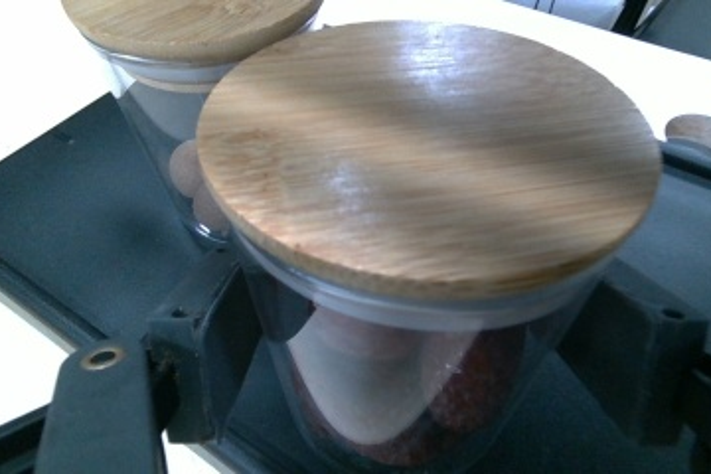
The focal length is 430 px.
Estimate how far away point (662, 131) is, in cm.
23.1
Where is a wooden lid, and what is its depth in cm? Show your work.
Location: (198, 32)
Edge pixels: (81, 31), (293, 31)
Apparent size = 293 - 81 = 212 px
Actual size ≈ 4.8 cm
Depth = focal length * actual size / apparent size = 430 * 4.8 / 212 = 9.7 cm
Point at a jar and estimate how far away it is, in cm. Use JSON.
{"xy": [172, 44], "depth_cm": 9.3}
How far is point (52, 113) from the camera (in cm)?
22.2
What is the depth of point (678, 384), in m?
0.066
